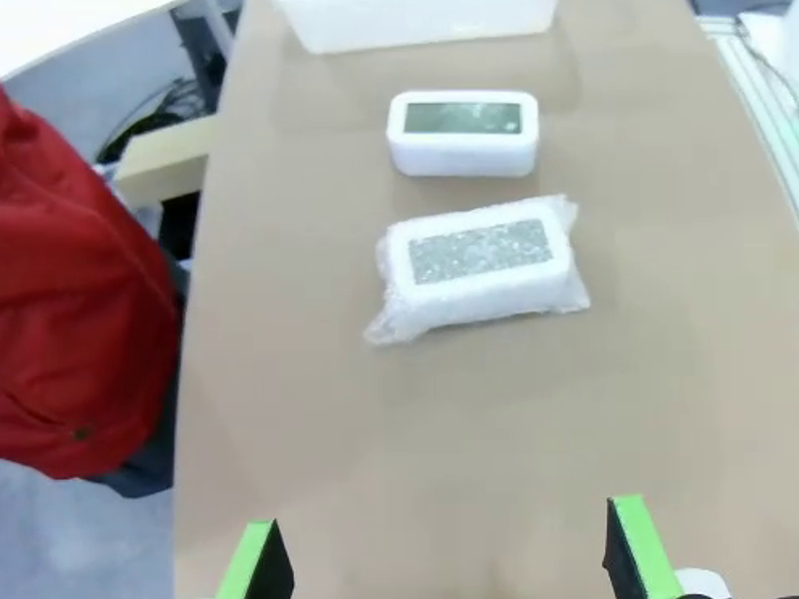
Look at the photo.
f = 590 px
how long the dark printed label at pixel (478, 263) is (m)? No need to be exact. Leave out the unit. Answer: 0.11
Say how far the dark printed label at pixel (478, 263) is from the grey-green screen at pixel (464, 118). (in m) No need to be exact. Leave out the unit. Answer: 0.16
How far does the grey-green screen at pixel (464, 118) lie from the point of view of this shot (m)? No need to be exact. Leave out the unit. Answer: 0.51
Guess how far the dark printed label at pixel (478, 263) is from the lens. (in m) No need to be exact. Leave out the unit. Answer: 0.44
